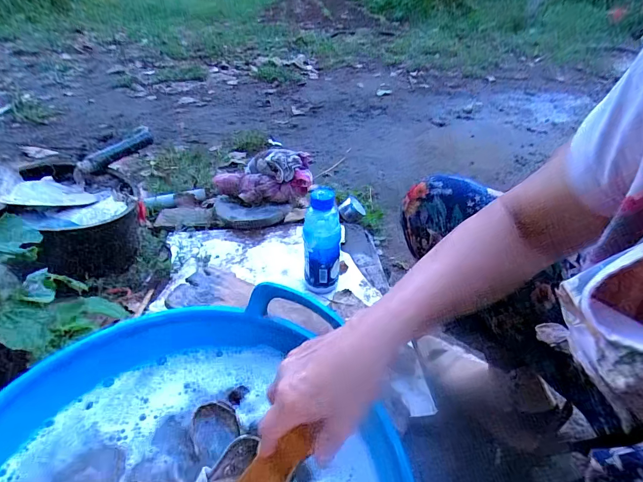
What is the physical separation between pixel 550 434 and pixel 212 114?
5.970ft

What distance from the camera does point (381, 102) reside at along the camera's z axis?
201.1 cm

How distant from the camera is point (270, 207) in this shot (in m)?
0.923

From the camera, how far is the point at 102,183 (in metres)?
0.731

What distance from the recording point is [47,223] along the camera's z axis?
1.992 ft

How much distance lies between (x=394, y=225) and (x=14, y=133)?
1781 mm

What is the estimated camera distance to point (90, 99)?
6.478ft

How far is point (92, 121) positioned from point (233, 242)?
4.366 feet

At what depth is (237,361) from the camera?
16.79 inches

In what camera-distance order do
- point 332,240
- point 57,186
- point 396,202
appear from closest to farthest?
point 332,240, point 57,186, point 396,202

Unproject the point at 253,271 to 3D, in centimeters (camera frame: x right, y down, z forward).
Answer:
(-14.9, 6.7, 75.5)

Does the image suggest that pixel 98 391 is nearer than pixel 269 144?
Yes

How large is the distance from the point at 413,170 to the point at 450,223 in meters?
0.937

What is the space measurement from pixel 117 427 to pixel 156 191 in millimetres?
831

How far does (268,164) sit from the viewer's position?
88.3cm

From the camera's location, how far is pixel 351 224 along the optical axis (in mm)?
937

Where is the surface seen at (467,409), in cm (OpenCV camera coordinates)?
(23.3, 27.0, 55.7)

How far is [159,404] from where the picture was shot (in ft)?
1.257

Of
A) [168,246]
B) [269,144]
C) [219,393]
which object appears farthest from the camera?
[269,144]

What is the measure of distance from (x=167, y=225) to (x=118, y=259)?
0.199 metres

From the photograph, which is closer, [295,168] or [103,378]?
[103,378]

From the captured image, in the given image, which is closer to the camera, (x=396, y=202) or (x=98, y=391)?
(x=98, y=391)

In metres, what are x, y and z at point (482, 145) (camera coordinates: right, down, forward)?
(0.709, -0.422, 1.529)
